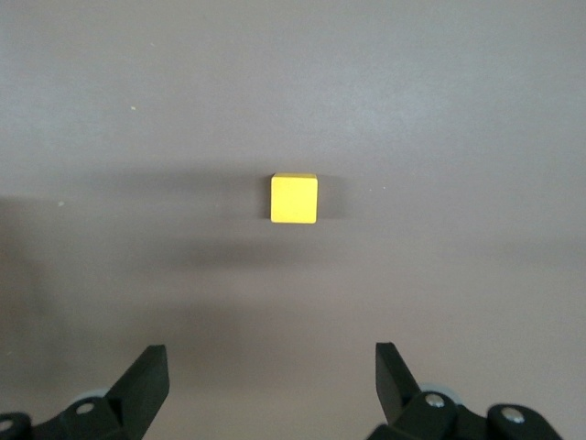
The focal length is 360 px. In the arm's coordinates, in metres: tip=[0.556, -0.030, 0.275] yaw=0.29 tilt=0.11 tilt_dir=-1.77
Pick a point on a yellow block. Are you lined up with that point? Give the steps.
Yellow block: pixel (294, 192)
Going straight down, the gripper lands at: (296, 220)
Gap right in the picture ≈ 0.000 m
Gap up in the picture ≈ 0.042 m
Picture right, in the arm's axes = (cos(yaw), sin(yaw)) = (cos(0.29), sin(0.29)) = (0.958, 0.286)
Picture up, in the arm's axes = (-sin(yaw), cos(yaw)) = (-0.286, 0.958)
Move = gap right * picture right + gap up * picture up = 0.000 * (0.958, 0.286) + 0.042 * (-0.286, 0.958) = (-0.012, 0.040) m
Target = tip + move = (0.556, -0.030) + (-0.012, 0.040) = (0.544, 0.010) m
Distance to move = sqrt((-0.012)^2 + 0.040^2) = 0.042 m
Lined up (within 0.02 m)? 0.042 >= 0.02, so no
